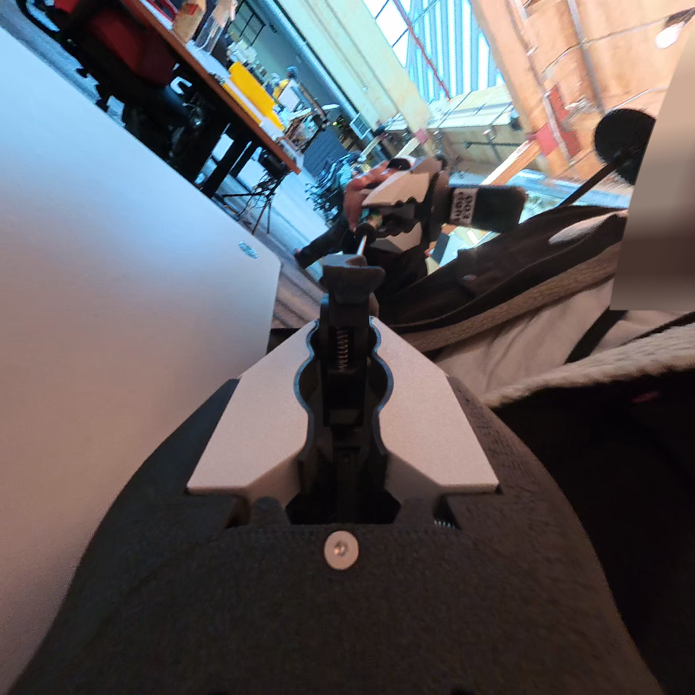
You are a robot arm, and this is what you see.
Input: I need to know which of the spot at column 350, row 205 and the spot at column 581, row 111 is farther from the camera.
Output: spot at column 581, row 111
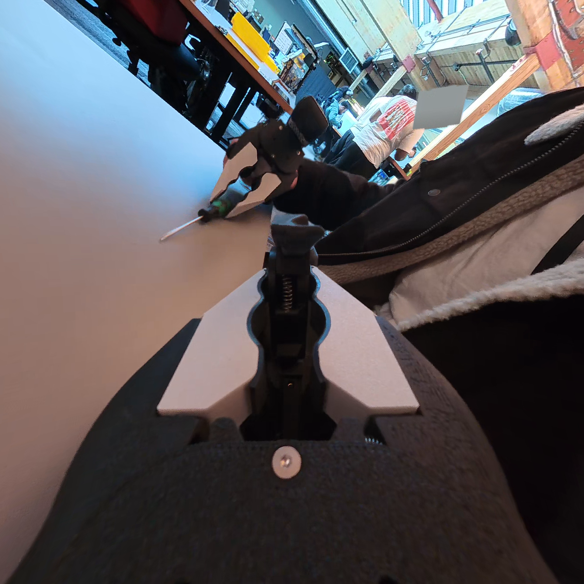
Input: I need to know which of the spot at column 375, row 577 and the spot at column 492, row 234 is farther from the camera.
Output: spot at column 492, row 234
